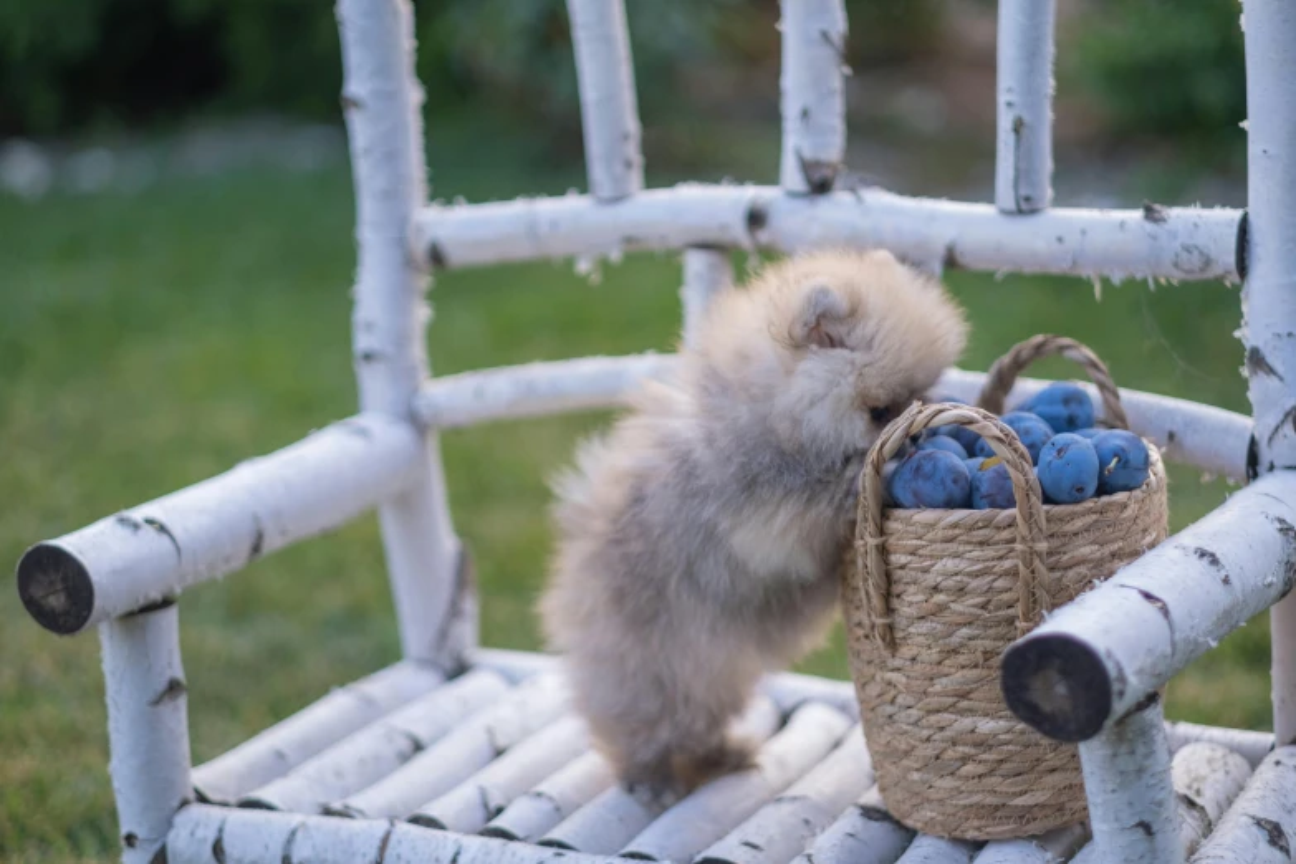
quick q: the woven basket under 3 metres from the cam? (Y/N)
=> Y
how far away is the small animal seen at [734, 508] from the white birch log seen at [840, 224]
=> 0.203 metres
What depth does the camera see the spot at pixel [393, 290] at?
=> 1.330 metres
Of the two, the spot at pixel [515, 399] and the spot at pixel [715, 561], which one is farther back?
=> the spot at pixel [515, 399]
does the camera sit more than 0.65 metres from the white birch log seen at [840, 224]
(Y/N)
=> Y
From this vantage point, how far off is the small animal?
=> 1.097 metres
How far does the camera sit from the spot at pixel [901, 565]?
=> 1.038 metres
